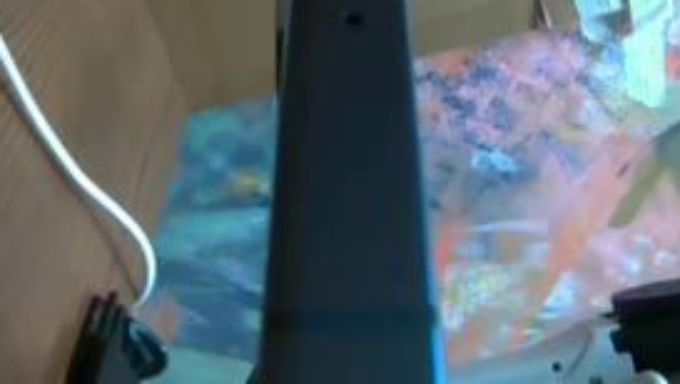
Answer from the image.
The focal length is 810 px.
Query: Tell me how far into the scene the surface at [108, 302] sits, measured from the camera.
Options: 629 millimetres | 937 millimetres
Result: 629 millimetres
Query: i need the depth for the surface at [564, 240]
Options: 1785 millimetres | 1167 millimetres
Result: 1167 millimetres
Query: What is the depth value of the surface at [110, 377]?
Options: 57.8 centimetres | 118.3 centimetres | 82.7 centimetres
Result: 57.8 centimetres
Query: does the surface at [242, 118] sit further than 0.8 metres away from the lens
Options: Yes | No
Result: Yes
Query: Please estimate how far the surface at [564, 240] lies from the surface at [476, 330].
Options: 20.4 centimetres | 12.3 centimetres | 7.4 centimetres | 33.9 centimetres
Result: 20.4 centimetres
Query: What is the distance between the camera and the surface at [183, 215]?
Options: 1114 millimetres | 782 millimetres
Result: 1114 millimetres
